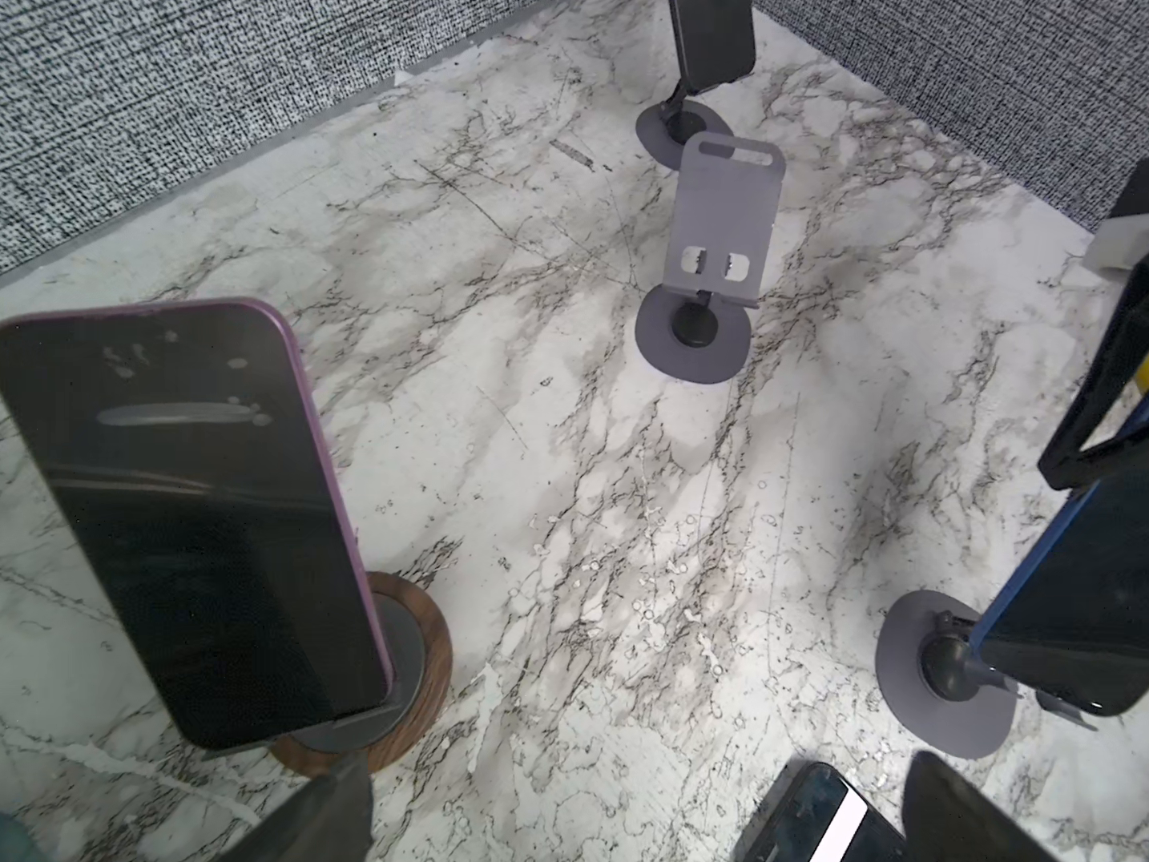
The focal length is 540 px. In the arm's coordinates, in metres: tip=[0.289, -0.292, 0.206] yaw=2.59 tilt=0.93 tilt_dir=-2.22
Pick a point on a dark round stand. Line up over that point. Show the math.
Dark round stand: at (961, 714)
Spot straight below the gripper: (579, 758)
Gap right in the image ≈ 0.209 m
Gap up in the image ≈ 0.018 m
Image right, in the arm's axes = (cos(yaw), sin(yaw)) = (cos(2.59), sin(2.59)) = (-0.852, 0.524)
Image up, in the arm's axes = (-sin(yaw), cos(yaw)) = (-0.524, -0.852)
Move = gap right * image right + gap up * image up = 0.209 * (-0.852, 0.524) + 0.018 * (-0.524, -0.852) = (-0.187, 0.094) m
Target = tip + move = (0.289, -0.292) + (-0.187, 0.094) = (0.102, -0.198) m
Length of the move = sqrt((-0.187)^2 + 0.094^2) = 0.209 m
Lined up to begin with (within 0.02 m)? 0.209 >= 0.02, so no
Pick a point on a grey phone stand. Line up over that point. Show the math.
Grey phone stand: at (694, 324)
Spot straight below the gripper: (579, 758)
Gap right in the image ≈ 0.070 m
Gap up in the image ≈ 0.249 m
Image right, in the arm's axes = (cos(yaw), sin(yaw)) = (cos(2.59), sin(2.59)) = (-0.852, 0.524)
Image up, in the arm's axes = (-sin(yaw), cos(yaw)) = (-0.524, -0.852)
Move = gap right * image right + gap up * image up = 0.070 * (-0.852, 0.524) + 0.249 * (-0.524, -0.852) = (-0.190, -0.175) m
Target = tip + move = (0.289, -0.292) + (-0.190, -0.175) = (0.099, -0.467) m
Length of the move = sqrt((-0.190)^2 + (-0.175)^2) = 0.258 m
Lined up to begin with (within 0.02 m)? 0.258 >= 0.02, so no
